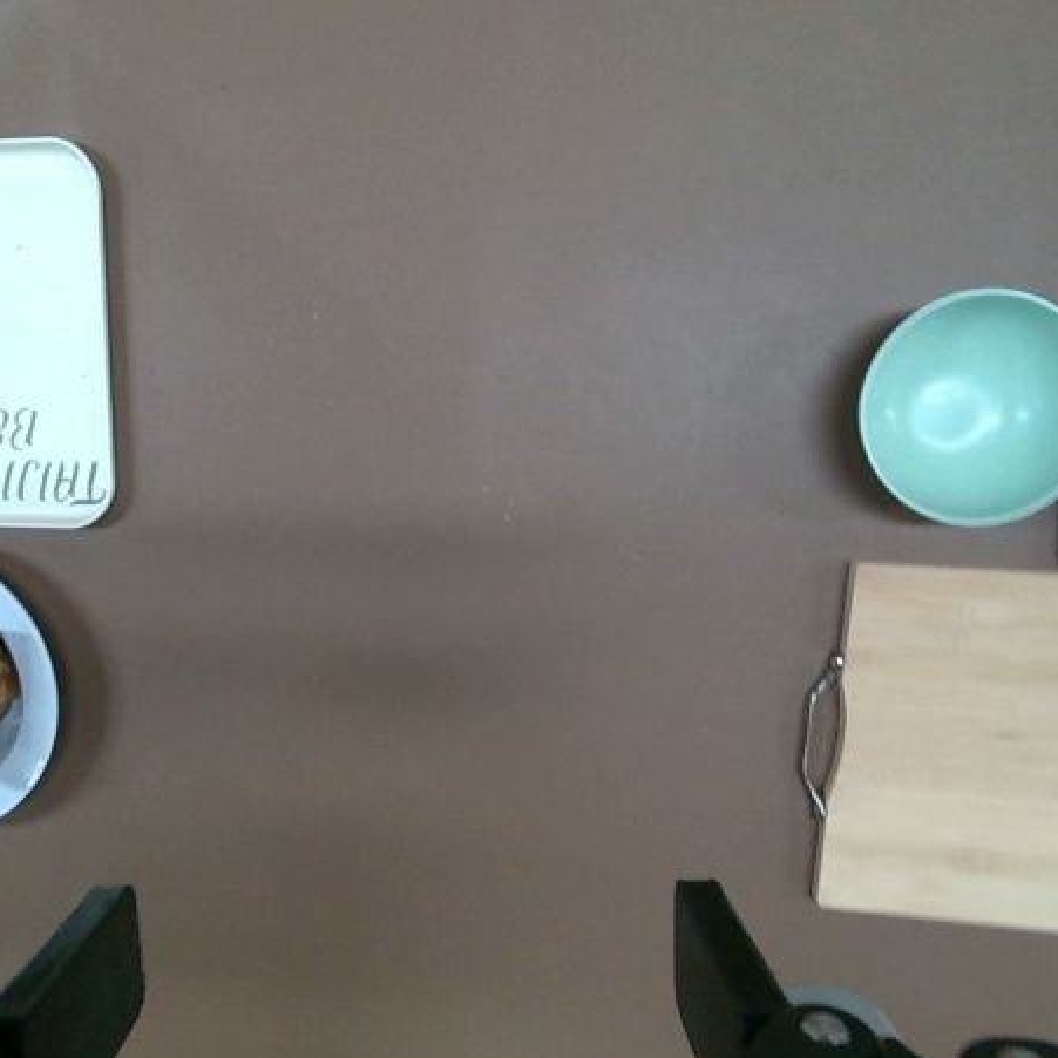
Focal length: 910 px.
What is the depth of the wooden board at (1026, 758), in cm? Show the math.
Physical span ≈ 23.6 cm
Endpoints: (1008, 925), (1047, 573)
Span in the image = sqrt((1047 - 1008)^2 + (925 - 573)^2) = 354 px
Distance from the camera = focal length * physical span / span in the image = 910 * 23.6 / 354 = 60.7 cm
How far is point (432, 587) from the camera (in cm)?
62.5
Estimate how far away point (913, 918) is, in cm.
61.1
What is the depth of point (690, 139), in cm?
56.0
